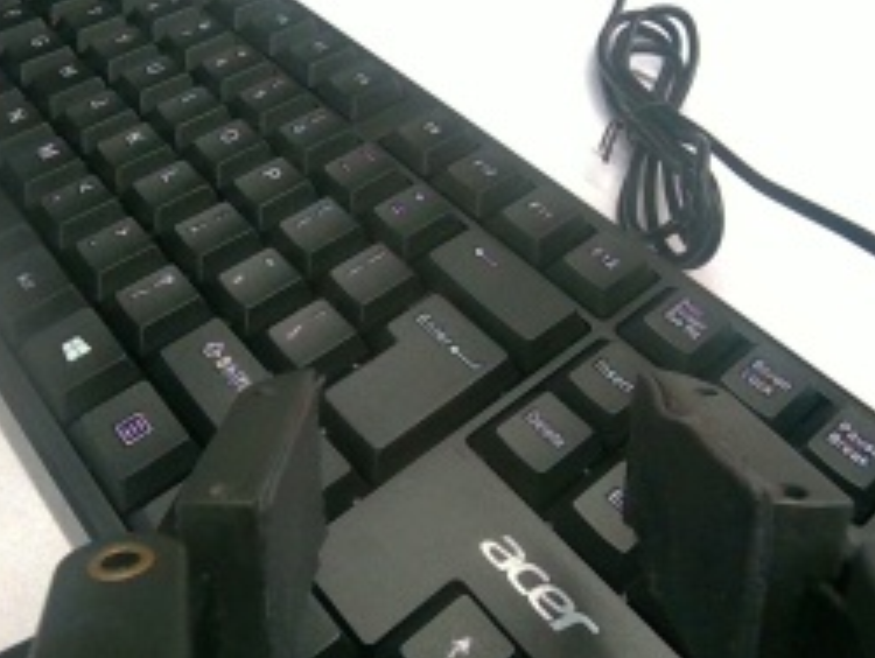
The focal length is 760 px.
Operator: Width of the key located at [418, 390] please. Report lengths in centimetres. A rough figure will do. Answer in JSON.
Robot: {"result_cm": 2}
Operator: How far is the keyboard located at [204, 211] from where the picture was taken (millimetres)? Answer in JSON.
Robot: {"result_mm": 170}
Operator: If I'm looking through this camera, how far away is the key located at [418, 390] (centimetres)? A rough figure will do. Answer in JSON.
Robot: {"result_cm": 14}
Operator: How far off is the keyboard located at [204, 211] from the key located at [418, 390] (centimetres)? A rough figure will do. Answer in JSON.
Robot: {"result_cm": 7}
